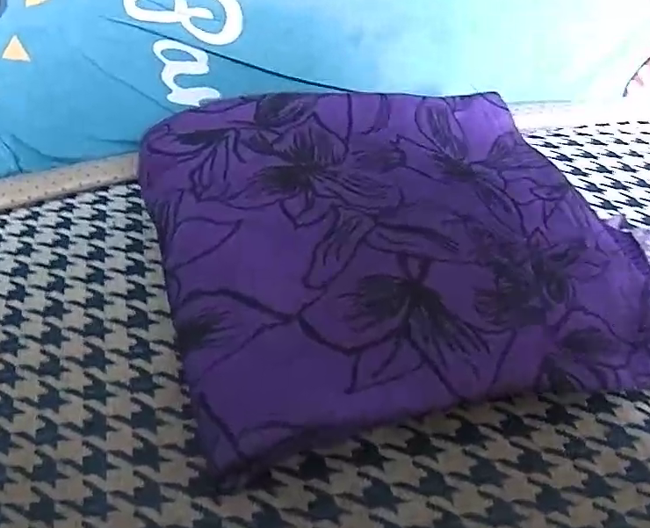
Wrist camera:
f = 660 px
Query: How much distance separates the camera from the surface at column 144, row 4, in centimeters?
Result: 45 centimeters
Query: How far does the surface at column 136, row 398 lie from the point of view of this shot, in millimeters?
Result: 304 millimeters
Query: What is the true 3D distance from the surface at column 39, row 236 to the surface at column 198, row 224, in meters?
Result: 0.15 meters
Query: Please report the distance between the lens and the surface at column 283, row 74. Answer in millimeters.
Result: 496 millimeters
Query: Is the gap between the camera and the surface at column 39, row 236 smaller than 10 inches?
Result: no
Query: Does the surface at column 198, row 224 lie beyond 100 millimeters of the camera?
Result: yes
